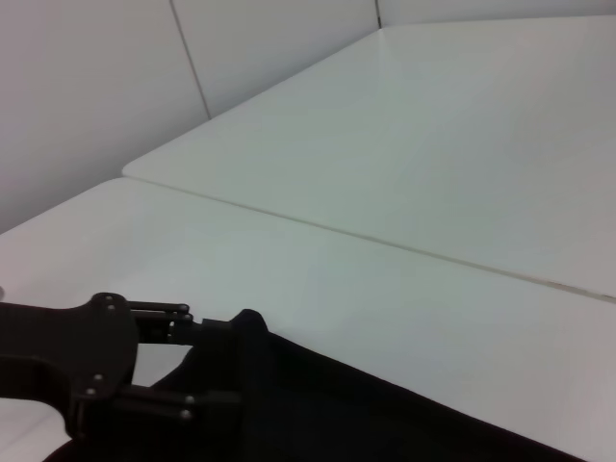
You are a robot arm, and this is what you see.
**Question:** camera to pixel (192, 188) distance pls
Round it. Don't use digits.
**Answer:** sixty-four centimetres

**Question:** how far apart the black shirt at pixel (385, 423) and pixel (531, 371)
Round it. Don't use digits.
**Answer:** eight centimetres

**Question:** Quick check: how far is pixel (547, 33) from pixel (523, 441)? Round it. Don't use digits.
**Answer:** sixty-nine centimetres

